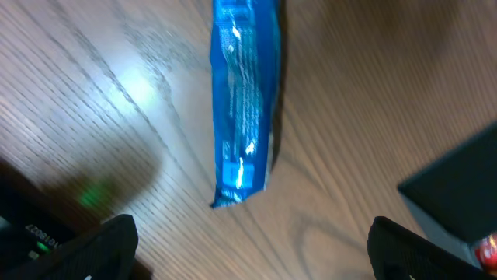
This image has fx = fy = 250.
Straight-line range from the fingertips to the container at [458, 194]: 22.4 centimeters.
